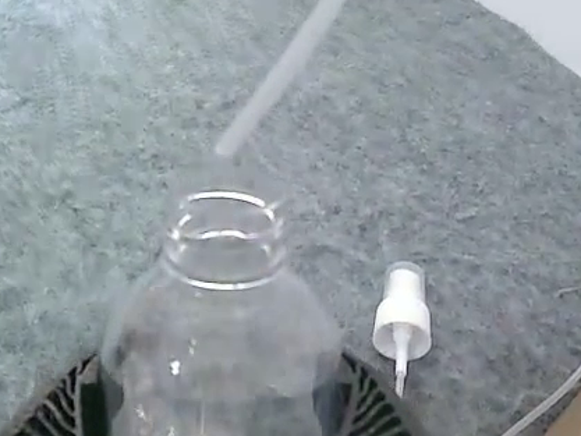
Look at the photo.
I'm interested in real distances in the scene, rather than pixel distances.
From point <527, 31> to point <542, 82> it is 1.9 inches.
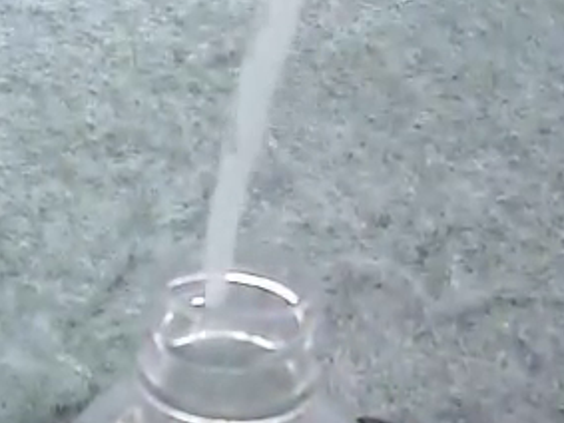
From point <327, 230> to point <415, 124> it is 2.6 inches.
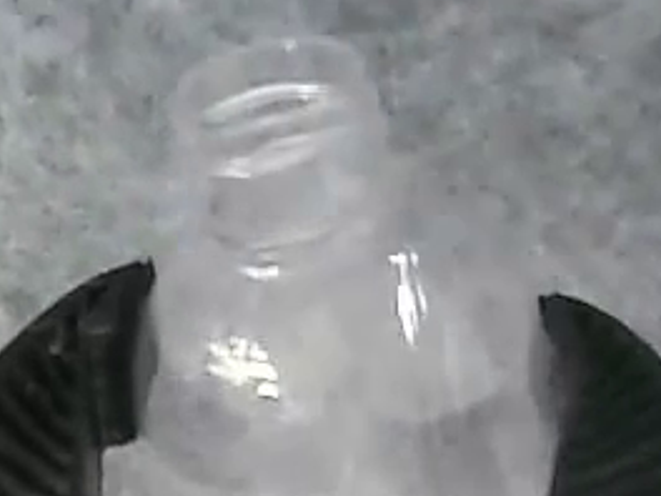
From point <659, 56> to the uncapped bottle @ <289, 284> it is 2.1 inches.
